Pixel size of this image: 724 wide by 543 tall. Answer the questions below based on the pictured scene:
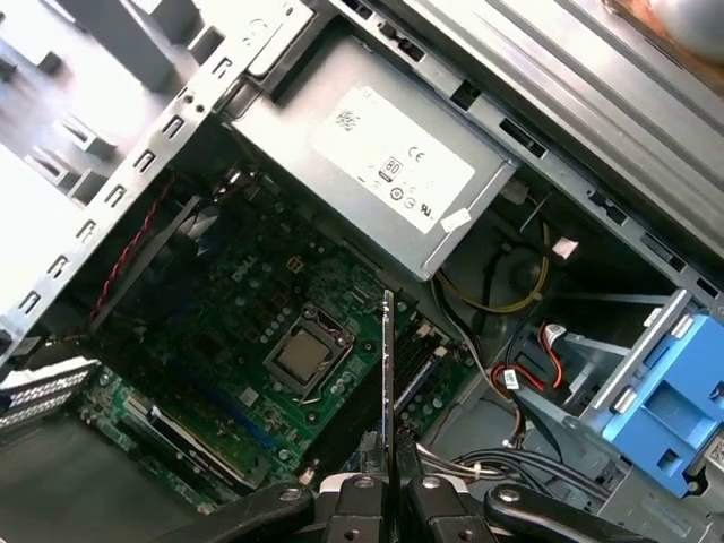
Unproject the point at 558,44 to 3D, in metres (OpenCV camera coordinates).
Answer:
(0.175, -0.206, 0.392)

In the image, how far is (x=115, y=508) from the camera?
1.044 ft

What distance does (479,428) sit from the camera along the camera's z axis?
1.267 feet

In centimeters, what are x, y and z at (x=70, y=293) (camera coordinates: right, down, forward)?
(-14.7, 0.8, 22.6)

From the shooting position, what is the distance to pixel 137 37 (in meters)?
0.331

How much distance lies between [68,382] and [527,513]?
35.9 centimetres

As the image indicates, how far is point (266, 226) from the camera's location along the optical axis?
0.374 meters

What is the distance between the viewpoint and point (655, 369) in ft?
0.741

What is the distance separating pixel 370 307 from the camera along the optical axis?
373 mm

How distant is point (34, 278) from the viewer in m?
0.215

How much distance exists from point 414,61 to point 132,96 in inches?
10.96

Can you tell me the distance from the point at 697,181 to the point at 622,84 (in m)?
0.108

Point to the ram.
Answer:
(388,372)

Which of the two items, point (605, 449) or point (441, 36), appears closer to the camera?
point (441, 36)

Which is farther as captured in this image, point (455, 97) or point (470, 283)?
point (470, 283)

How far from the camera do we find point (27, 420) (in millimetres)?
317

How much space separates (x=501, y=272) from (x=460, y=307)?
47 mm

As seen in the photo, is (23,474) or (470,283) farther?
(470,283)
